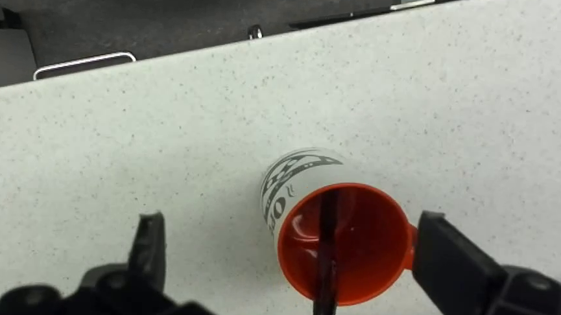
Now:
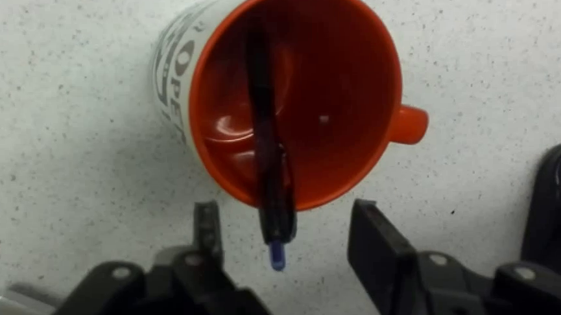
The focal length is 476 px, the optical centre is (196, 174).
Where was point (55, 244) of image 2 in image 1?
[184, 290]
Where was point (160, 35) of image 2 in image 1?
[267, 169]
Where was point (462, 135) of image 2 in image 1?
[494, 252]
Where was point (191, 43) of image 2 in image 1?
[284, 200]
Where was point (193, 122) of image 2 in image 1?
[279, 249]
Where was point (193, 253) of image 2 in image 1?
on the gripper
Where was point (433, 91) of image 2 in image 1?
[470, 218]
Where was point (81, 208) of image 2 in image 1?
[204, 270]
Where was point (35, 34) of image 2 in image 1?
[191, 163]
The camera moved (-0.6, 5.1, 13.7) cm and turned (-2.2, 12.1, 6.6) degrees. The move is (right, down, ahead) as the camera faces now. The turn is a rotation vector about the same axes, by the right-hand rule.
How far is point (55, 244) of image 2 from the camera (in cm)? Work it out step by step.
Same point in image 1: (184, 290)
Lens distortion: small
Without the rotation = (184, 290) rotated by (2.2, -12.1, -6.6) degrees = (95, 280)
Shift in x = 95 - 55 = 40 px
Pixels from centre = 95 - 196 = -101 px
Depth = (focal length * move right - pixels from centre * move ahead) / shift = (476 * (-0.6) - (-101) * 13.7) / 40 = (-285.6 - (-1383.7)) / 40 = 1098.1 / 40 = 27.5 cm
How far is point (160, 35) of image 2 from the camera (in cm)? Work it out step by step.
Same point in image 1: (267, 169)
Lens distortion: small
Without the rotation = (267, 169) rotated by (2.2, -12.1, -6.6) degrees = (164, 149)
Shift in y = 149 - 35 = 114 px
Pixels from centre = 149 - 174 = -25 px
Depth = (focal length * move down - pixels from centre * move ahead) / shift = (476 * 5.1 - (-25) * 13.7) / 114 = (2427.6 - (-342.5)) / 114 = 2770.1 / 114 = 24.3 cm
